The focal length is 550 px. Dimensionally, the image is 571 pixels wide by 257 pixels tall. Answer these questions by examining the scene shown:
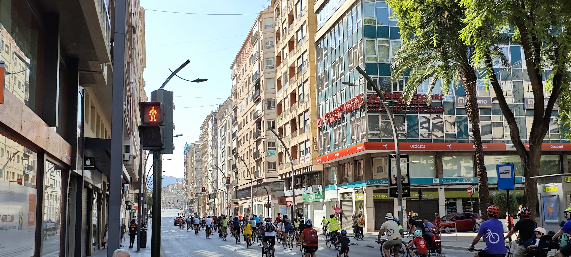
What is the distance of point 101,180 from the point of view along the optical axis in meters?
28.5

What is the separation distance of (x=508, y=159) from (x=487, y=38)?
31.2 m

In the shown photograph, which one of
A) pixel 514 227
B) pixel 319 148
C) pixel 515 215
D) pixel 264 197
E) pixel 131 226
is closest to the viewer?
pixel 514 227

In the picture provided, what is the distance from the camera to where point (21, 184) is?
33.9 ft

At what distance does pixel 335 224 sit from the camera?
25.7 m

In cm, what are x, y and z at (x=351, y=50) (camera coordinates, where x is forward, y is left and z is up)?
(4600, -553, 652)

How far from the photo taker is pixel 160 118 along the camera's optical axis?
7.46 meters

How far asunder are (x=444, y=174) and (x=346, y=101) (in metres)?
10.3

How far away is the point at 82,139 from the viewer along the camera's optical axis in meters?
18.1

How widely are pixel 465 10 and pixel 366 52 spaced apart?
2500 cm

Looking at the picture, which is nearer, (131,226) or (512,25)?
(512,25)

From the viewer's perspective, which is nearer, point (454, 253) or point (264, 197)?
point (454, 253)

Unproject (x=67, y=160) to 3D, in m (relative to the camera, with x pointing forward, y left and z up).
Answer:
(14.91, 5.80, -0.84)

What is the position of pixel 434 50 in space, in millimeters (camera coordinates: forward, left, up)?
(26423, -7228, 3784)

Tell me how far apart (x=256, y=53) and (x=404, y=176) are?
5281cm

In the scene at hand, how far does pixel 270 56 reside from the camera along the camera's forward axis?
235 feet

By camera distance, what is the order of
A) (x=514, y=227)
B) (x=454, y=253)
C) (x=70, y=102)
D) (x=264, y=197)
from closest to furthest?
(x=514, y=227)
(x=70, y=102)
(x=454, y=253)
(x=264, y=197)

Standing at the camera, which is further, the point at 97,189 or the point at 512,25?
the point at 97,189

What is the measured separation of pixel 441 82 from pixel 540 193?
26.4m

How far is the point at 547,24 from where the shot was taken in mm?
17354

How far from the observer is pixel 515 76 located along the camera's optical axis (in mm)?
46768

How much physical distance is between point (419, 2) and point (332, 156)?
91.3 ft

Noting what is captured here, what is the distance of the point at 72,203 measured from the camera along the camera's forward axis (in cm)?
1840
